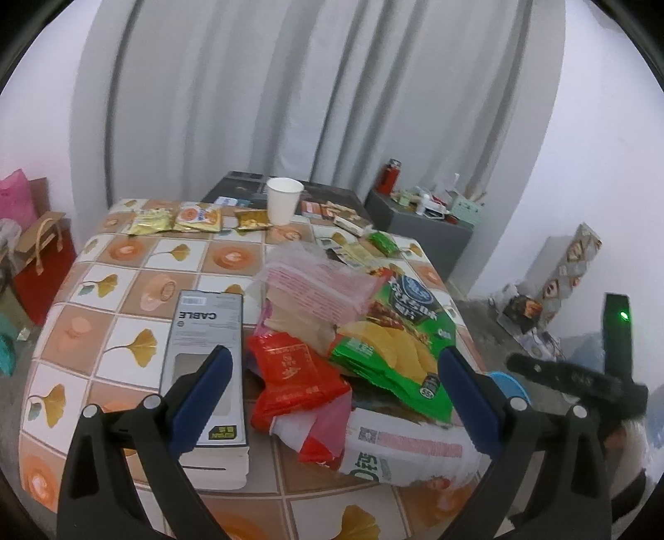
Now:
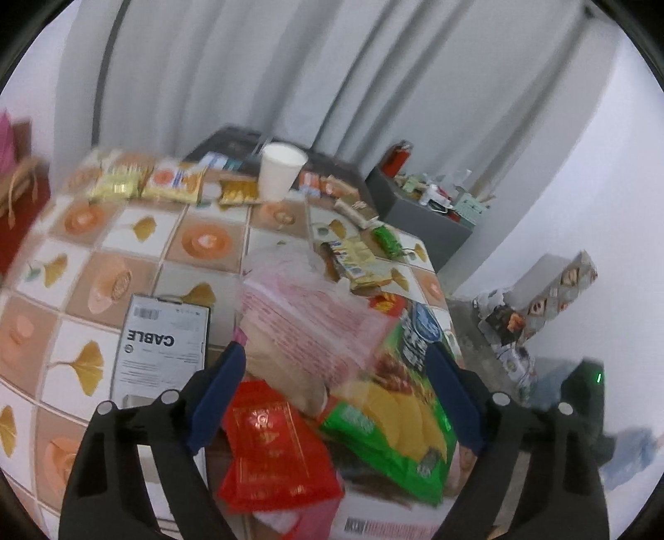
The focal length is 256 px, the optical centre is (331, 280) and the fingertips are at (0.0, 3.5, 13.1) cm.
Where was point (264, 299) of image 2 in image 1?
[281, 269]
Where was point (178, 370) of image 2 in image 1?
[221, 334]
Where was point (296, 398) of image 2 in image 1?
[311, 339]
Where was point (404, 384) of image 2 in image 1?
[395, 323]
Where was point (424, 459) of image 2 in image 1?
[425, 382]
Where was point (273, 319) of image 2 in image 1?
[288, 281]
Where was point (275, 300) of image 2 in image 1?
[289, 269]
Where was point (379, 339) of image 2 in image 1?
[370, 291]
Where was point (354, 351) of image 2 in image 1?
[350, 299]
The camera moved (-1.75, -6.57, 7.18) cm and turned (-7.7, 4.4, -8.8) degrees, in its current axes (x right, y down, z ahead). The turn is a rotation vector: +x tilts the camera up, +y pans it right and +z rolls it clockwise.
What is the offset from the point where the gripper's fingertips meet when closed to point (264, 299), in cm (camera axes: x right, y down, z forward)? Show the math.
Match in image 1: (281, 269)
Lens distortion: small
Corrected for the turn = (281, 269) rotated by (7.7, -4.4, 8.8) degrees = (264, 224)
Disparity in y = 224 - 299 = -75 px
Pixels from centre = 224 - 280 = -56 px
Depth = (focal length × move down - pixels from centre × move ahead) / disparity = (256 × (-6.57) - (-56) × 7.18) / (-75) = (-1681.92 - (-402.08)) / (-75) = -1279.84 / (-75) = 17.1 cm
Right of the camera = (x - centre x) × depth / focal length = (264 - 331) × 17.1 / 256 = -4.5 cm
Down from the camera = (y - centre y) × depth / focal length = (299 - 280) × 17.1 / 256 = 1.3 cm
Offset = (right, down, depth) - fingertips = (-4.5, 1.3, 17.1) - (0.0, 3.5, 13.1) = (-4.5, -2.2, 4.0) cm
Is that point where the fingertips would close? no
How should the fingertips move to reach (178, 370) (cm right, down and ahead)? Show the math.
Match in image 1: (221, 334)
Lens distortion: too large to triangulate
Depth by eye ≈ 16.3 cm
Right of the camera ≈ -11.8 cm
Down from the camera ≈ 7.0 cm
Offset = (right, down, depth) - fingertips = (-11.8, 7.0, 16.3) - (0.0, 3.5, 13.1) = (-11.8, 3.5, 3.2) cm
Is that point where the fingertips would close? no
